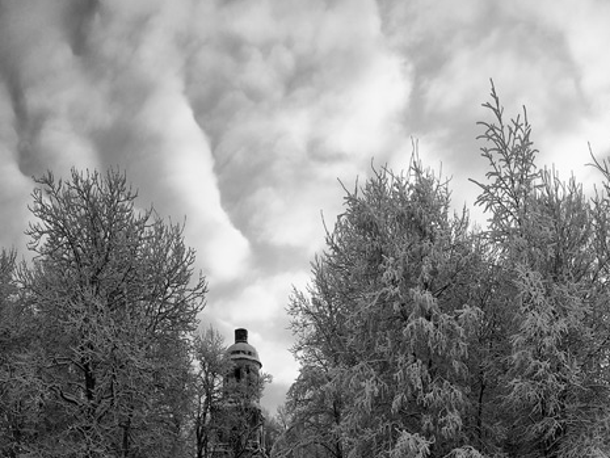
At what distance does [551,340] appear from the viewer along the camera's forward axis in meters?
12.1

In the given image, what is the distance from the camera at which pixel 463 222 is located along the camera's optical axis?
14.6 m

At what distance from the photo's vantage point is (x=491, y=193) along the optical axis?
14.8 meters

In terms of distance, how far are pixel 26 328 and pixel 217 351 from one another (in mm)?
15575

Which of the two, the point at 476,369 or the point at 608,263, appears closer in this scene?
the point at 476,369

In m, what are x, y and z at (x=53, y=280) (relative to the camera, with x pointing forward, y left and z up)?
(18.88, 7.28, -1.51)

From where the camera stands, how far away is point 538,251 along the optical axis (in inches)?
530

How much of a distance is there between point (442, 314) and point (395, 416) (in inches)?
84.4

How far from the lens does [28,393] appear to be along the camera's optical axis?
58.3 ft

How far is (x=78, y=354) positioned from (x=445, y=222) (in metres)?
10.6

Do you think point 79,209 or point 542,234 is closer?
point 542,234

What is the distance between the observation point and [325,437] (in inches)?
547

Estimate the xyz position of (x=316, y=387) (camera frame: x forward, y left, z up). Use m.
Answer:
(14.45, -0.25, -3.53)

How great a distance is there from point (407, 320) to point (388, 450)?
2.50 metres

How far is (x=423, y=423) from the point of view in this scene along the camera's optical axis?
39.0 feet

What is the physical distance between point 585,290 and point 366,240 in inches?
182

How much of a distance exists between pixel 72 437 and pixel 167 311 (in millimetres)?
4463

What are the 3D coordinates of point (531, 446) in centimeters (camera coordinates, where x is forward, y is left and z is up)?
(1328, -459, -443)

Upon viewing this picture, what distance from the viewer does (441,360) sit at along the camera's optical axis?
12.6m

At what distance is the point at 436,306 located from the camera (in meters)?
12.4

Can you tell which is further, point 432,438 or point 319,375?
point 319,375

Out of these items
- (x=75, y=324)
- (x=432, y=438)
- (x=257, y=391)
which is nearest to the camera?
(x=432, y=438)

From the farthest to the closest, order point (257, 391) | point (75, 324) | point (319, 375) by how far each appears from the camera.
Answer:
1. point (257, 391)
2. point (75, 324)
3. point (319, 375)
